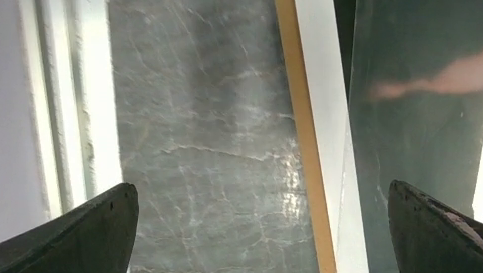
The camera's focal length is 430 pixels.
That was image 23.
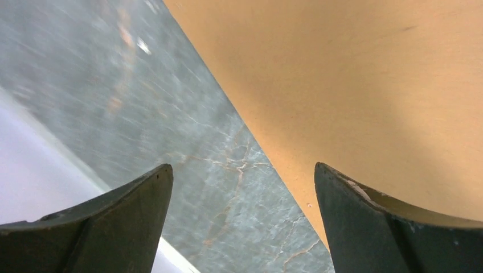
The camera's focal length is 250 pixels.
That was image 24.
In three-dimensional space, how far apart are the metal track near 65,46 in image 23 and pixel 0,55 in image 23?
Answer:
5.2 centimeters
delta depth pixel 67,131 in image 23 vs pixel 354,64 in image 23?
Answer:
7.3 centimeters
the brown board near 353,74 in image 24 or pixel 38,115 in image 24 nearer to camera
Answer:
the brown board near 353,74 in image 24
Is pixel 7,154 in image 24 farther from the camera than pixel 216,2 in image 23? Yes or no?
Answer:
yes
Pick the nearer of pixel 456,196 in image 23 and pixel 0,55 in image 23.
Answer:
pixel 456,196 in image 23
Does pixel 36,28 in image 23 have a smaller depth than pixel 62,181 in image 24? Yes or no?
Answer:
yes
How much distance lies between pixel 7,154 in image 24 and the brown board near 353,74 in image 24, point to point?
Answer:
45.3 centimeters
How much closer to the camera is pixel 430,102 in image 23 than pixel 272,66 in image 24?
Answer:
3.4 centimeters
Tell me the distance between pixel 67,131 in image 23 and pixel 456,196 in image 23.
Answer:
22.0 centimeters
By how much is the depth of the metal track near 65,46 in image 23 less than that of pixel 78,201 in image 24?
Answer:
12.4 centimeters
